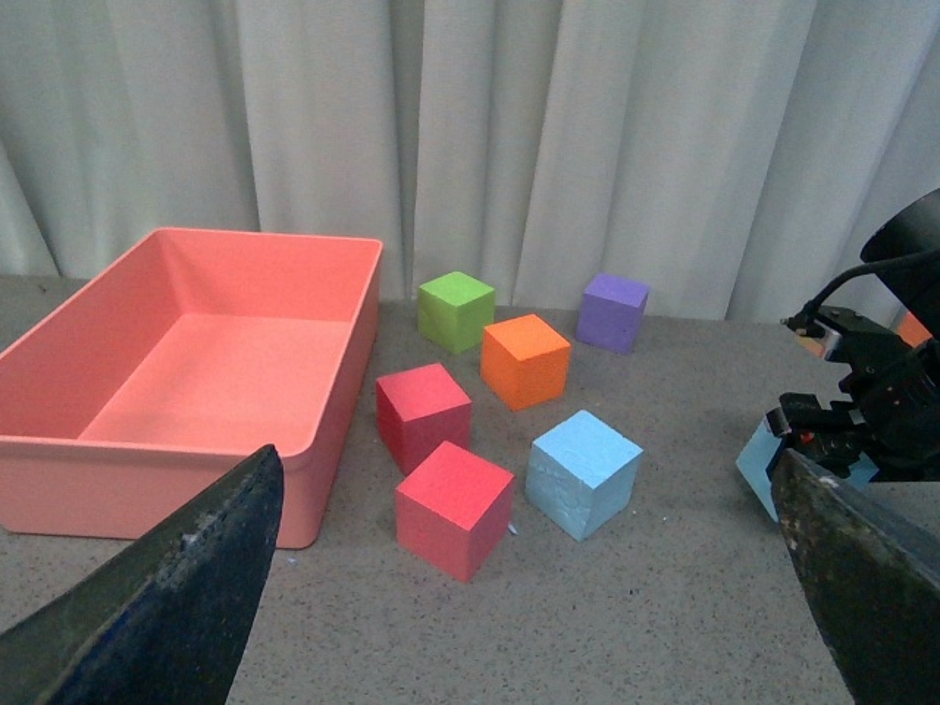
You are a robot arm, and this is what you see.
Direction in the image for moving the purple foam cube @ (614, 300) to the top blue block @ (592, 451)? Answer up or down. Answer: down
To end up at the top blue block @ (592, 451), should the red foam cube @ (422, 407) be nudged left or right? Answer: right
I'm curious, is the top blue block @ (592, 451) wider than 10 centimeters? Answer: nope
Which side of the image would the purple foam cube @ (614, 300) move toward on its way to the red foam cube @ (422, 407), the left or the right? Answer: left
